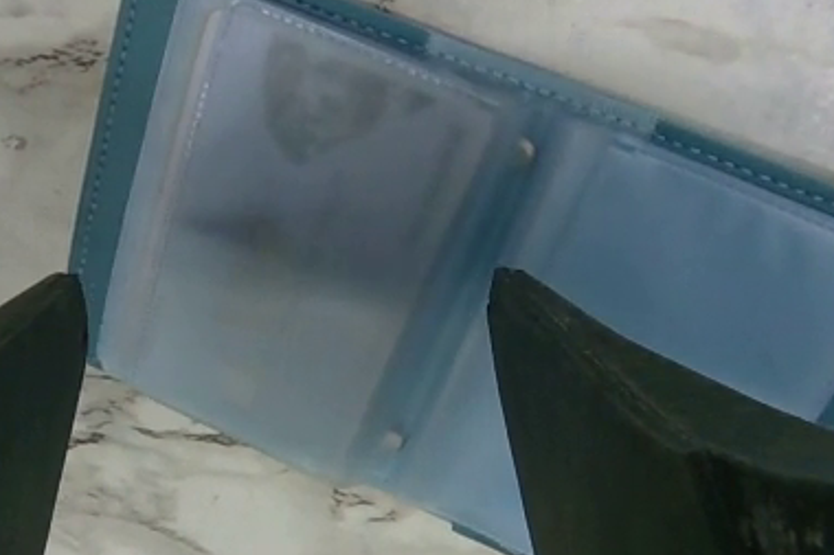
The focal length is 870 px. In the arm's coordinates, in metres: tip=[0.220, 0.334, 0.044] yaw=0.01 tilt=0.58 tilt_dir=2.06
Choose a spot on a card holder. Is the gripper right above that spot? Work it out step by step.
Card holder: pixel (317, 176)
Where the gripper would land: (316, 249)
Gap right in the picture ≈ 0.000 m
Gap up in the picture ≈ 0.015 m
Picture right, in the arm's axes = (cos(yaw), sin(yaw)) = (cos(0.01), sin(0.01)) = (1.000, 0.010)
Picture up, in the arm's axes = (-sin(yaw), cos(yaw)) = (-0.010, 1.000)
Move = gap right × picture right + gap up × picture up = 0.000 × (1.000, 0.010) + 0.015 × (-0.010, 1.000) = (0.000, 0.015) m
New position = tip + move = (0.220, 0.334) + (0.000, 0.015) = (0.220, 0.349) m
Length of the move = √(0.000² + 0.015²) = 0.015 m
Lined up (within 0.02 m)? 0.015 < 0.02, so yes
